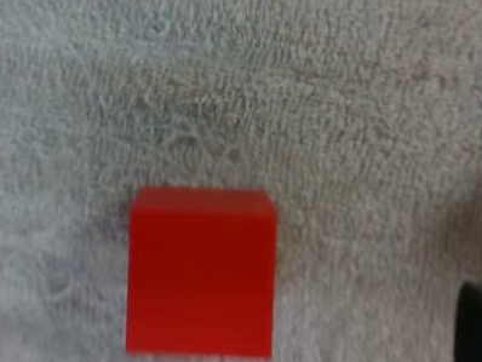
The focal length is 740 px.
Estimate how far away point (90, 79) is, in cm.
22.8
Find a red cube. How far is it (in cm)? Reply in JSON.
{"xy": [201, 271], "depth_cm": 19.6}
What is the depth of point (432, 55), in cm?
22.7
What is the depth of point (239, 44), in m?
0.228
